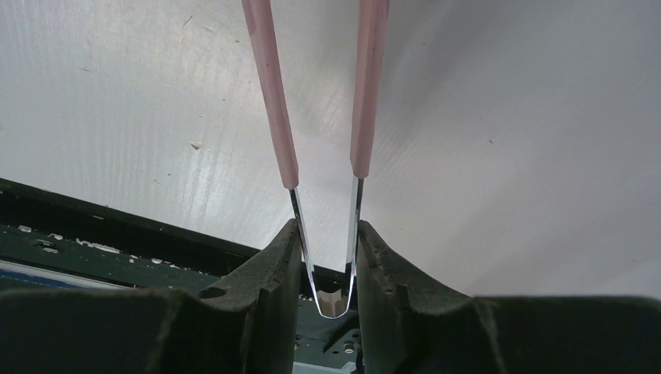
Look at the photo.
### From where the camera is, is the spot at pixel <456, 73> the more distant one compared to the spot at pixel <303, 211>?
No.

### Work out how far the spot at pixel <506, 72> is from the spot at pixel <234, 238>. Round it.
Approx. 7 in.

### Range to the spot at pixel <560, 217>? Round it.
Approx. 8 in.

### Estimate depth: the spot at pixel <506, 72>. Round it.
Approx. 6 in.

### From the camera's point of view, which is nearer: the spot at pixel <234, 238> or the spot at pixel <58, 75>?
The spot at pixel <58, 75>.

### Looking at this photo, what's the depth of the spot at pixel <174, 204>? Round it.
Approx. 8 in.

